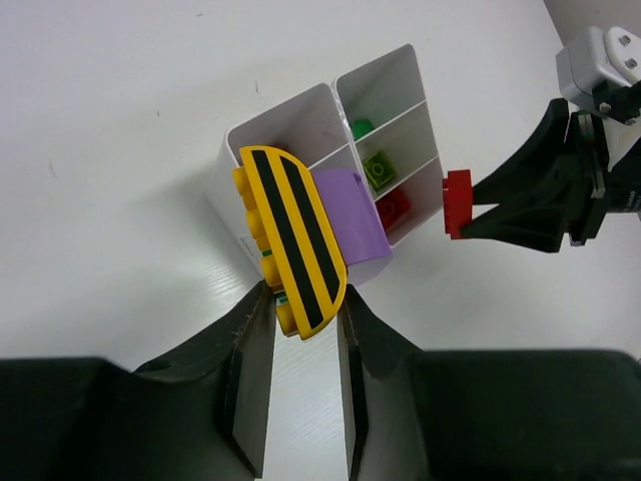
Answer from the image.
Determine the distance from the spot at (555, 206) to the spot at (465, 257). Report lengths in m. Roughly 0.217 metres.
how far apart the spot at (430, 254) and the spot at (525, 28)
Report lengths in m. Roughly 0.429 metres.
Give the depth of the spot at (469, 162) relative to the camera. Report lengths in m. Roughly 0.518 metres.
Which one is less deep in the scene, the spot at (525, 28) or the spot at (465, 257)? The spot at (465, 257).
